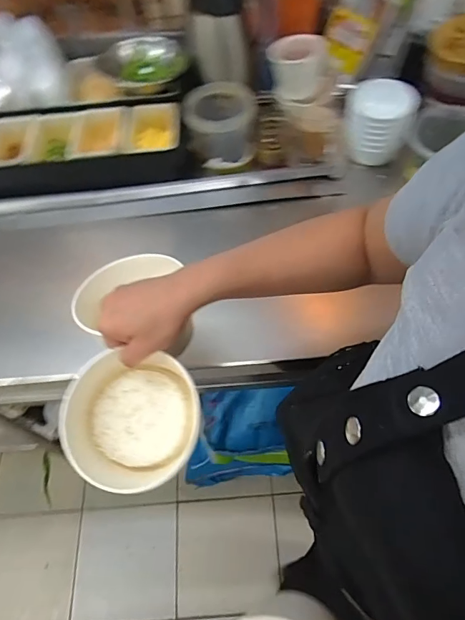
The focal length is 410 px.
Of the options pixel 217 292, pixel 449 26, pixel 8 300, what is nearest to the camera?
pixel 217 292

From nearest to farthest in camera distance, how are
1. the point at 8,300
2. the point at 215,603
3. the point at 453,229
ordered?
1. the point at 453,229
2. the point at 8,300
3. the point at 215,603

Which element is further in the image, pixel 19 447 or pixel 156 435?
pixel 19 447

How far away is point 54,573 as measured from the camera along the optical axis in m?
1.211

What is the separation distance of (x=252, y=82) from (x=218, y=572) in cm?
125.8

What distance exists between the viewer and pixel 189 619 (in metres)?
1.124

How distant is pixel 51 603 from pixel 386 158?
4.676ft

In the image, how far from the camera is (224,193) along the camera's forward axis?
2.545ft

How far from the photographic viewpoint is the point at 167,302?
14.99 inches

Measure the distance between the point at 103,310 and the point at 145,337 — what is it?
0.171ft

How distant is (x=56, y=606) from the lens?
1.171 metres

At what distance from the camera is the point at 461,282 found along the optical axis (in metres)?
0.209

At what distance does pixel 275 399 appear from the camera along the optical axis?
92.1cm

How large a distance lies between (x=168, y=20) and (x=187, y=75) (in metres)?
0.147

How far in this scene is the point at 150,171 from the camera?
30.00 inches

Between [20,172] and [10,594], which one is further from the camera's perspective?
[10,594]

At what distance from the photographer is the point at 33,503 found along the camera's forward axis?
1276 millimetres

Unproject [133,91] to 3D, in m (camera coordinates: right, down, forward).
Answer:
(-0.182, -0.402, 0.775)

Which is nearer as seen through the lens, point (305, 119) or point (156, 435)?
point (156, 435)

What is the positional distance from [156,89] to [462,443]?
2.570 ft

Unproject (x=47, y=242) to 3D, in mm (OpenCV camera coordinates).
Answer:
(-353, -130, 806)

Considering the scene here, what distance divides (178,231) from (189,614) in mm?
1043

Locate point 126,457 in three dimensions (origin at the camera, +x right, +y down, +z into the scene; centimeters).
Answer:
(-11.0, 15.4, 43.3)
